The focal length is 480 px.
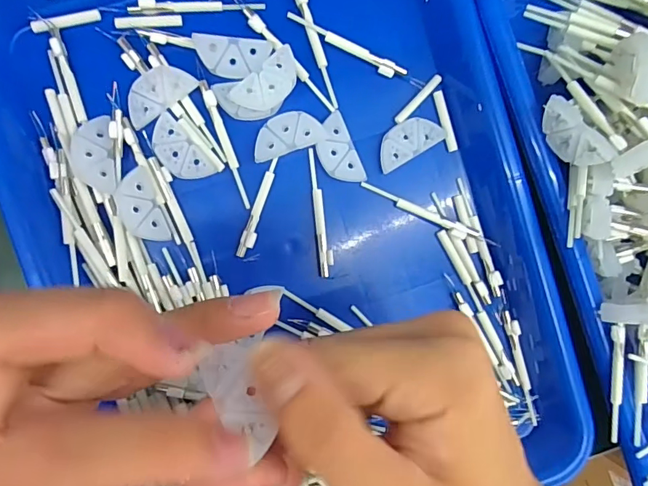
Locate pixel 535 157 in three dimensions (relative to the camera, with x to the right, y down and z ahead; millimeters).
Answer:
(108, -44, 247)

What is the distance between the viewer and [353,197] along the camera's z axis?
262mm

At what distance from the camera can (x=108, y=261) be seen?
0.790 feet

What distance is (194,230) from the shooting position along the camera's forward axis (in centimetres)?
25.2

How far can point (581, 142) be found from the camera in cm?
22.6

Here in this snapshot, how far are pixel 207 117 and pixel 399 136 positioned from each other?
0.340 ft

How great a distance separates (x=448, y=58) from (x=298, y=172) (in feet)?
0.337

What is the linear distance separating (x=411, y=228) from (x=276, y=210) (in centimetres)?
7.6

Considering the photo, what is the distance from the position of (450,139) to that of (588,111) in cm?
6.7

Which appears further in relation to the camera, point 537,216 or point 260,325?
point 537,216

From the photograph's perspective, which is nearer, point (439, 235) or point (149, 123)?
point (149, 123)

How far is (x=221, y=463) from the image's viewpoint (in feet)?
0.379

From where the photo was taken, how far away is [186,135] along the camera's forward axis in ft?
0.808

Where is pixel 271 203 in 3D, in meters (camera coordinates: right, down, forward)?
(-0.029, -0.021, 0.256)

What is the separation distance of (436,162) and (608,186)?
8.4 cm

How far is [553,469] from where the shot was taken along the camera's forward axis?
0.268 m

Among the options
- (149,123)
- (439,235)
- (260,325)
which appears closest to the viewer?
(260,325)

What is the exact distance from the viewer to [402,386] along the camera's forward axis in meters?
0.143

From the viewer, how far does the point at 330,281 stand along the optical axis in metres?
0.260

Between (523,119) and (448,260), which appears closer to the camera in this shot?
(523,119)

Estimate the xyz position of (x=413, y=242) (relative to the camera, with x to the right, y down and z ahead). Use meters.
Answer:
(0.050, -0.001, 0.268)

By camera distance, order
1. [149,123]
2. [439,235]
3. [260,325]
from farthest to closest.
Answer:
[439,235] → [149,123] → [260,325]

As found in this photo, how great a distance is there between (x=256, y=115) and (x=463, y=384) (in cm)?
17.0
